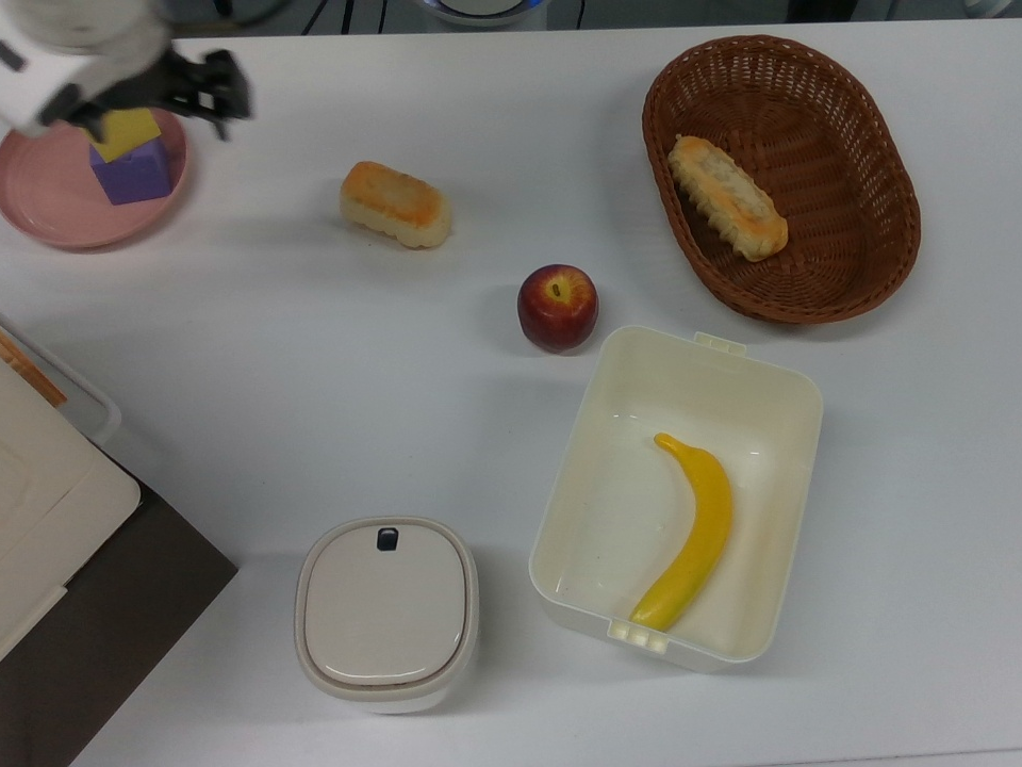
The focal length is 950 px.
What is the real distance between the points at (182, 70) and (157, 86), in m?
0.036
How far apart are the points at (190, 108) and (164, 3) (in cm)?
11.8
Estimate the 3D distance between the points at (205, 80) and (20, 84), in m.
0.147
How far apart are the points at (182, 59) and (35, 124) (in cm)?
13.4
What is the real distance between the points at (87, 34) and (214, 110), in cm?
18.0
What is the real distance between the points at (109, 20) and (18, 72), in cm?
6.6
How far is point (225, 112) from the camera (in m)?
0.716
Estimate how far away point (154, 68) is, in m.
0.610
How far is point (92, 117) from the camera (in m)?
0.685
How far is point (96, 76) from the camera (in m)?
0.561
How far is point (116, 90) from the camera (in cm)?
60.7
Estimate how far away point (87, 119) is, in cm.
70.0
